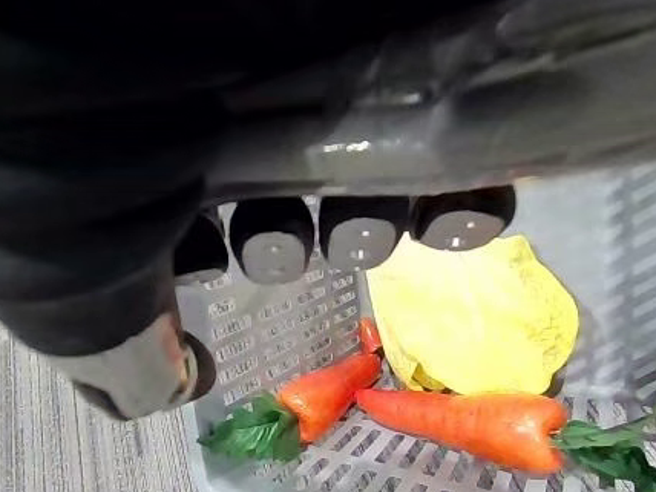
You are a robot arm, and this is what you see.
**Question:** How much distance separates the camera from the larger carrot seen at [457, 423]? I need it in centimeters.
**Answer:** 29.2 cm

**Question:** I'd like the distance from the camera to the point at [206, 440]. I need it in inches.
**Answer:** 10.9 in

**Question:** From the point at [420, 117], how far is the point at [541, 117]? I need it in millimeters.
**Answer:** 15 mm

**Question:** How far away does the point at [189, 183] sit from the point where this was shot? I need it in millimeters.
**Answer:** 63 mm

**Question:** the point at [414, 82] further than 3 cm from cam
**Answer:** yes

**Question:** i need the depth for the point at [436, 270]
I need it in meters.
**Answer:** 0.341 m

